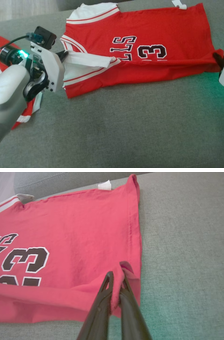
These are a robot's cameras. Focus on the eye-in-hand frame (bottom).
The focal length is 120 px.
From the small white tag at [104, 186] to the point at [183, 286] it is 22.5 cm.
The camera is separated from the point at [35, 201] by 26.1 cm.
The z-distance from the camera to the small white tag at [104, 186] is 23.6 cm.
